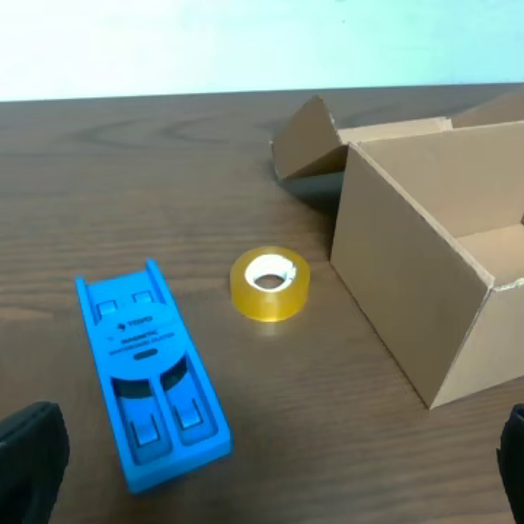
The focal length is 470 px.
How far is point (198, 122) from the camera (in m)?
0.52
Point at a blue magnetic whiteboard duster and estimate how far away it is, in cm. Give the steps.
Position in the image: (162, 402)
Edge pixels: (102, 387), (199, 361)
Apparent size = √((199 - 102)² + (387 - 361)²) = 100 px
Real size ≈ 5.0 cm
Distance from the camera = focal length · real size / apparent size = 470 · 5.0 / 100 = 23.5 cm
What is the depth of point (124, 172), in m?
0.44
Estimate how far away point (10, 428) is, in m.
0.08
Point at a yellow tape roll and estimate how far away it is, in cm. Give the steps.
Position in the image: (265, 304)
Edge pixels: (230, 283), (309, 283)
Apparent size = 309 - 230 = 79 px
Real size ≈ 5.2 cm
Distance from the camera = focal length · real size / apparent size = 470 · 5.2 / 79 = 30.9 cm
